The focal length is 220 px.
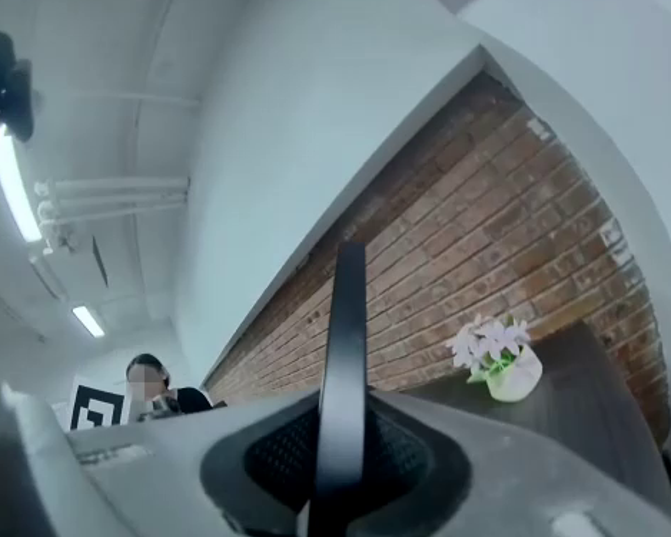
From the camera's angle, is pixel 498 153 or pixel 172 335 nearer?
pixel 498 153

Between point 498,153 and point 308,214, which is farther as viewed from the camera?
point 308,214

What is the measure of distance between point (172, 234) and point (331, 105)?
274.5 cm

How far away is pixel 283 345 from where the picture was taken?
1271 mm

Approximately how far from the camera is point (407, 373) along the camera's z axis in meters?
0.731

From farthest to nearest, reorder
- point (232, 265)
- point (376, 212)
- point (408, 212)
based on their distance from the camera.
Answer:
point (232, 265) > point (376, 212) > point (408, 212)

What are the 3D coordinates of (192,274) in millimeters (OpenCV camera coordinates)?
(-1449, 49, 1980)

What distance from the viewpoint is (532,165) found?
0.399 metres

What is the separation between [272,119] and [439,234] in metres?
0.817

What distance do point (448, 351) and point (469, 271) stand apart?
269 millimetres

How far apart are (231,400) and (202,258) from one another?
2.117 metres

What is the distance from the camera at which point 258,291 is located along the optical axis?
1082mm

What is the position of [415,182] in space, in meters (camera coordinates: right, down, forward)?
(0.245, -0.266, 0.620)

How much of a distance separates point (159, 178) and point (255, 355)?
1.746 metres

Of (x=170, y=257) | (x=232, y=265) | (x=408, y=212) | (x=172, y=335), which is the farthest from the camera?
(x=172, y=335)

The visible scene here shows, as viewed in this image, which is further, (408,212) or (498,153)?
(408,212)

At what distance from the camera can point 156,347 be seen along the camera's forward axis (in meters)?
3.453

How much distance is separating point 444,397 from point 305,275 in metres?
0.758

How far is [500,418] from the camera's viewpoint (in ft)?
0.995

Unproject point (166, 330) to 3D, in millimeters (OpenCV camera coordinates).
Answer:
(-3485, 1232, 3735)

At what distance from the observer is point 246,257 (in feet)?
3.635

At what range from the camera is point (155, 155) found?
4.968 feet

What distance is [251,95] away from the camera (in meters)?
0.901
